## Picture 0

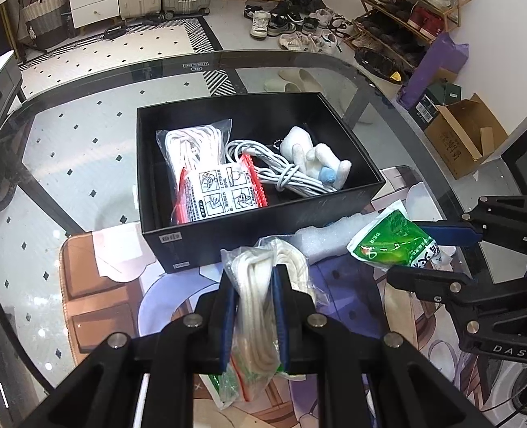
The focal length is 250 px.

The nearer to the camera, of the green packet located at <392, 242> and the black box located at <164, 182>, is the green packet.
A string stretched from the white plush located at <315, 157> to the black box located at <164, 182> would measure 130 millimeters.
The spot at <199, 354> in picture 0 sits 67 millimeters from the camera.
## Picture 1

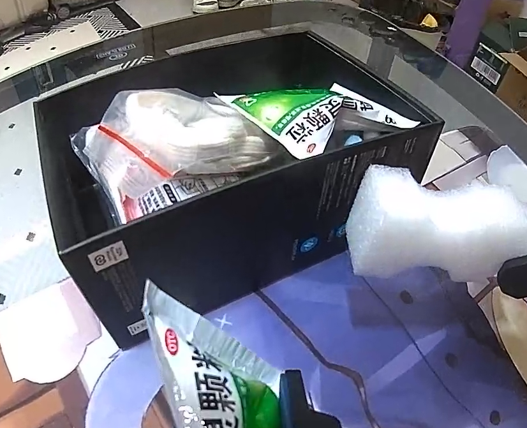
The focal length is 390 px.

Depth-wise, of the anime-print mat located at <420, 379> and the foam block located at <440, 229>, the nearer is the foam block.
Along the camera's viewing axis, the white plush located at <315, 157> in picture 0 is 210 millimeters out.
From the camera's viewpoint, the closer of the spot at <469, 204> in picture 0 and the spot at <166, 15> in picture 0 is the spot at <469, 204> in picture 0.
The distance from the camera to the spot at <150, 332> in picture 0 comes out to 165 millimeters.
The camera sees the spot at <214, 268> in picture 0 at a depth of 199 millimeters.
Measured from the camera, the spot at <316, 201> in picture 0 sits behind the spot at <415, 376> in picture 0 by 107 millimeters.
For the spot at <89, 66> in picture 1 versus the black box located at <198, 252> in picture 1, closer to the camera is the black box located at <198, 252> in picture 1.
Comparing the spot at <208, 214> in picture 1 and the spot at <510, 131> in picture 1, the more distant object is the spot at <510, 131> in picture 1.
